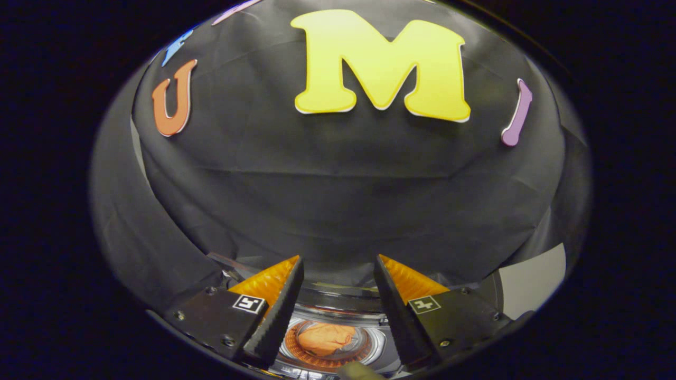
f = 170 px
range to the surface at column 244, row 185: 477 millimeters
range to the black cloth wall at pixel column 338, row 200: 487 millimeters
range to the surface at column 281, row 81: 264 millimeters
